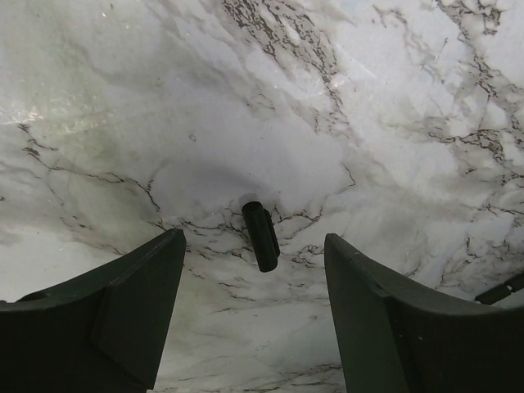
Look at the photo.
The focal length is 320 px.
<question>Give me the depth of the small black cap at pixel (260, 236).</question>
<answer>approx. 17.2 cm</answer>
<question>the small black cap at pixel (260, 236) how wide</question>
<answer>approx. 1.4 cm</answer>
